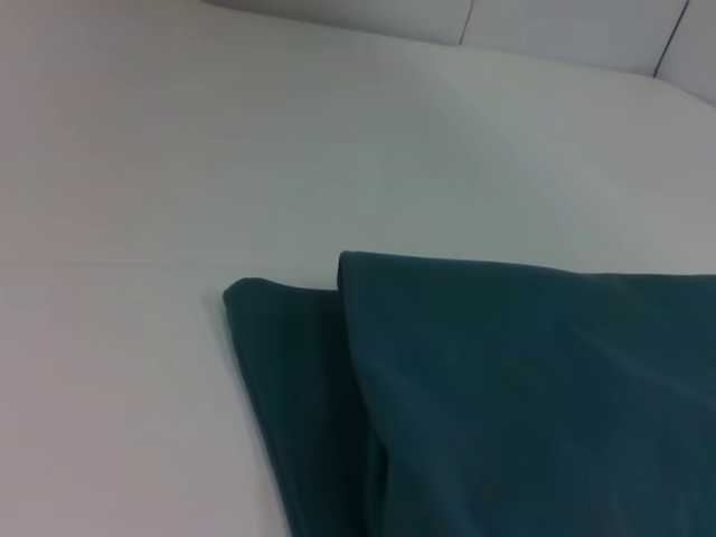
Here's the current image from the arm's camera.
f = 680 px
Query: Depth estimate for the point at (708, 73), please.
Result: Roughly 106.8 centimeters
Query: how far away is the point at (66, 515) from the camera in this shot
Result: Roughly 22.4 centimeters
Query: Quick one: depth of the point at (600, 140)?
Result: Roughly 74.6 centimeters
Query: Give me the range from the camera to the point at (114, 379).
Result: Roughly 27.9 centimeters
Query: What's the depth to the point at (20, 404)?
Result: Roughly 25.7 centimeters
Query: which is deeper the point at (653, 41) or the point at (559, 255)
Result: The point at (653, 41)
Query: Can you estimate how far the point at (66, 515) is from the point at (653, 41)?
Result: Roughly 115.6 centimeters
Query: how far is it the point at (114, 379) to the point at (708, 73)
Result: Roughly 108.3 centimeters
